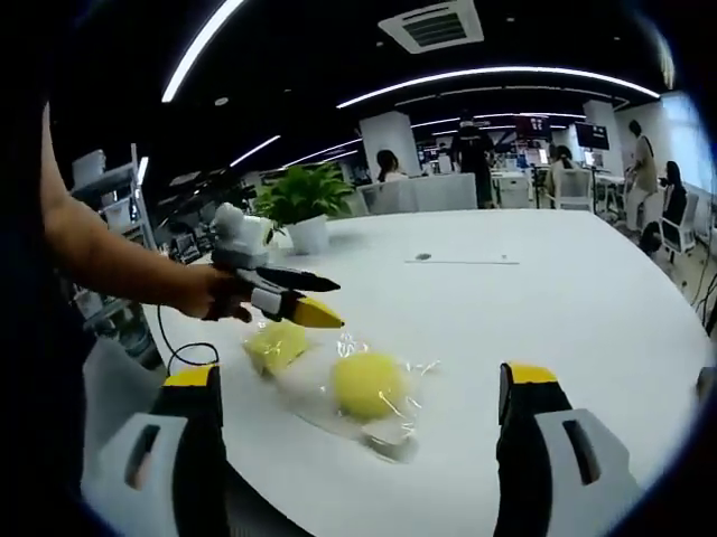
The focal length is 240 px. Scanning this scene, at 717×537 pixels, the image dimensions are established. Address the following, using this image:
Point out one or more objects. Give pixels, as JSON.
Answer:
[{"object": "white bench", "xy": [583, 302]}]

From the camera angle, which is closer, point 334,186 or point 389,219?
point 334,186

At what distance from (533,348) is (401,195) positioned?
47.87 inches

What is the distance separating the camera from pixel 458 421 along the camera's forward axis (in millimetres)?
187

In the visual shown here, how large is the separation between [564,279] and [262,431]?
1.861 ft

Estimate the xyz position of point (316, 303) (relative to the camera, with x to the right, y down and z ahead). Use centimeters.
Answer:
(-4.4, 3.8, 22.9)

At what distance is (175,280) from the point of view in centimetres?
22.2

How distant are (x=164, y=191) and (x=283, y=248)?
5.397 m

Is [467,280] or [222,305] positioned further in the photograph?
[467,280]

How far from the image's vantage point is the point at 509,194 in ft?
7.822

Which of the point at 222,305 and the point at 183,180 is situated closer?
the point at 222,305

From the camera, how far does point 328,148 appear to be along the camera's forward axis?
5126mm

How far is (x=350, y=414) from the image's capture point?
0.754 ft

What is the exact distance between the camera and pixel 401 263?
1.969ft

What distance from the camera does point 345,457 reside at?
0.177m

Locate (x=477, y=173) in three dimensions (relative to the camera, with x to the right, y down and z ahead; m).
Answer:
(1.327, -1.039, 2.303)

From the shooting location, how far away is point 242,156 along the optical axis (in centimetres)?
468.0

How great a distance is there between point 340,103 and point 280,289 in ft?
14.342
